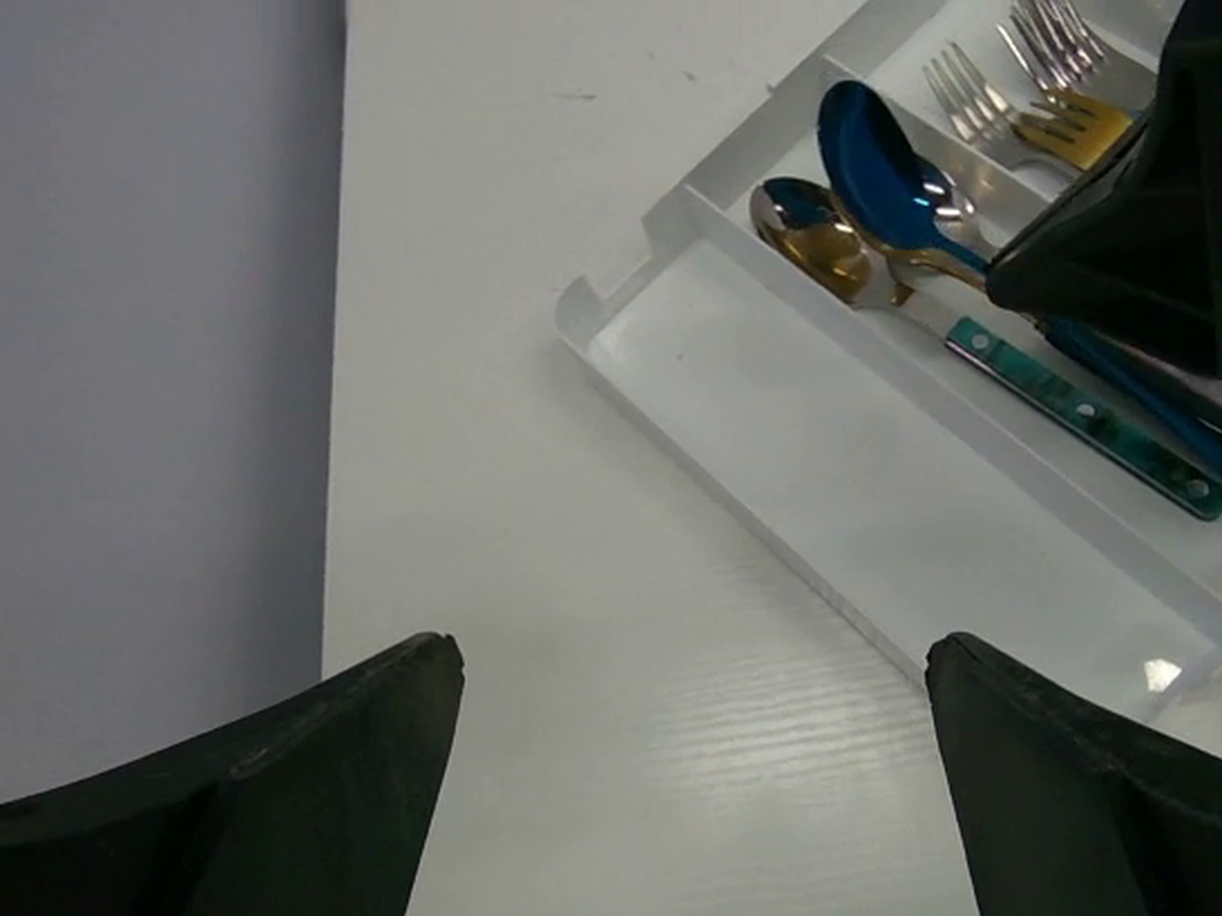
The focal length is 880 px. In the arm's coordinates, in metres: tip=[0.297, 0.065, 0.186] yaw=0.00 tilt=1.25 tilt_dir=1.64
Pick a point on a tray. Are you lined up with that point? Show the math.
Tray: at (934, 508)
Spot straight below the gripper: (806, 758)
Error right in the picture ~ 0.051 m
Error up in the picture ~ 0.088 m
Picture right, in the arm's axes = (cos(yaw), sin(yaw)) = (cos(0.00), sin(0.00)) = (1.000, 0.000)
Picture up, in the arm's axes = (-sin(yaw), cos(yaw)) = (0.000, 1.000)
Move = error right * picture right + error up * picture up = 0.051 * (1.000, 0.000) + 0.088 * (0.000, 1.000) = (0.051, 0.088) m
Goal = tip + move = (0.297, 0.065) + (0.051, 0.088) = (0.348, 0.153) m
Length of the move = sqrt(0.051**2 + 0.088**2) = 0.102 m
Lined up (within 0.02 m)? 0.102 >= 0.02, so no
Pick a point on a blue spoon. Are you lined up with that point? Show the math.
Blue spoon: at (885, 188)
Spot straight below the gripper: (806, 758)
Error right in the picture ~ 0.042 m
Error up in the picture ~ 0.160 m
Picture right, in the arm's axes = (cos(yaw), sin(yaw)) = (cos(0.00), sin(0.00)) = (1.000, 0.000)
Picture up, in the arm's axes = (-sin(yaw), cos(yaw)) = (0.000, 1.000)
Move = error right * picture right + error up * picture up = 0.042 * (1.000, 0.000) + 0.160 * (0.000, 1.000) = (0.042, 0.160) m
Goal = tip + move = (0.297, 0.065) + (0.042, 0.160) = (0.339, 0.225) m
Length of the move = sqrt(0.042**2 + 0.160**2) = 0.165 m
Lined up (within 0.02 m)? 0.165 >= 0.02, so no
